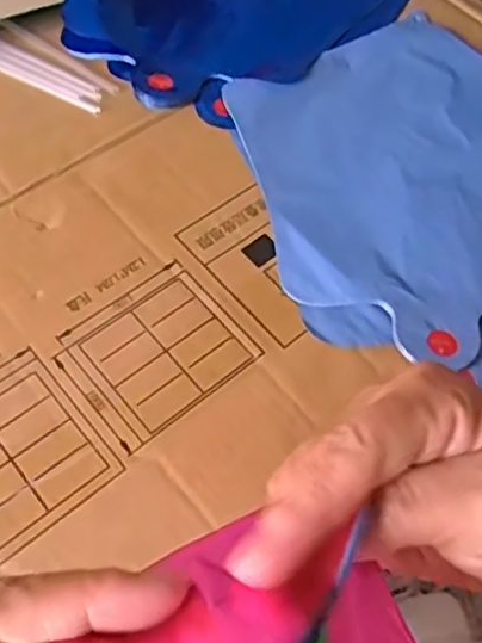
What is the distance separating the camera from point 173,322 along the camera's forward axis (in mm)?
379

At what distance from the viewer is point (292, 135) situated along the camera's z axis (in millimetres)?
442

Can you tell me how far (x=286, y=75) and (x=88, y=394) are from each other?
24.7cm

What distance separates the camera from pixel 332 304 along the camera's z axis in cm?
38.9

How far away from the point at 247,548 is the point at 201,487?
157mm

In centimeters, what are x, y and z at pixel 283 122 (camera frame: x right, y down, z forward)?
(2.6, -12.1, 44.6)

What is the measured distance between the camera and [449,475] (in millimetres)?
205

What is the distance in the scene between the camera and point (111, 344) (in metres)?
0.371

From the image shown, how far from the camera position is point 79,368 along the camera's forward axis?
0.363 m

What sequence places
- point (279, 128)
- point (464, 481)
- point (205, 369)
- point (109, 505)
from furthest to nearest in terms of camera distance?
1. point (279, 128)
2. point (205, 369)
3. point (109, 505)
4. point (464, 481)

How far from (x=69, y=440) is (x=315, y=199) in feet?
0.624

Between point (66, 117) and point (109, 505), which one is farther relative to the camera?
point (66, 117)

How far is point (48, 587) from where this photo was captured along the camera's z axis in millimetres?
174

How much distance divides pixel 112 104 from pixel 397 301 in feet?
0.698

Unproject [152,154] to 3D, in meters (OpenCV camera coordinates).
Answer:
(-0.053, -0.099, 0.435)

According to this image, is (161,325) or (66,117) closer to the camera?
(161,325)

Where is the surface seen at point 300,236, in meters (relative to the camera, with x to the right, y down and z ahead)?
(0.033, -0.047, 0.407)

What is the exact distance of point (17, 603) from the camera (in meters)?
0.171

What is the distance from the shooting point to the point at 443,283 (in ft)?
1.300

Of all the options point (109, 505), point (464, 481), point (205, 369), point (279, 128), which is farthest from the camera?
point (279, 128)

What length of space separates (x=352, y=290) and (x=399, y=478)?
0.195 metres

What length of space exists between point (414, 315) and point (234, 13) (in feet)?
0.864

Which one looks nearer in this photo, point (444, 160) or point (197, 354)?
point (197, 354)
